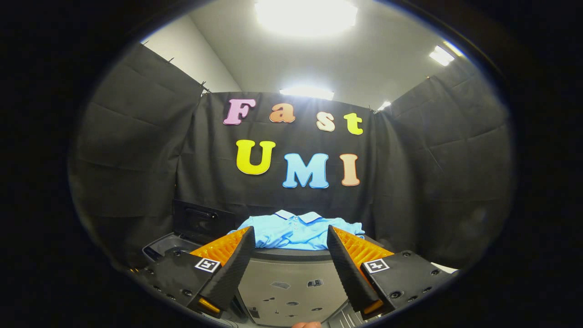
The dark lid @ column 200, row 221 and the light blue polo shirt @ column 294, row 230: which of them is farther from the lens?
the dark lid

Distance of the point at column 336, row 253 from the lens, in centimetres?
around 10.6 cm

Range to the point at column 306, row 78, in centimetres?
around 246.7 cm

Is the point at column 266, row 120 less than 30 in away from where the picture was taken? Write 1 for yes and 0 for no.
0

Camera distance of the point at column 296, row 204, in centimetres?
around 112.6 cm

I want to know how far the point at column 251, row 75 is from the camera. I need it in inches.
around 94.6 in

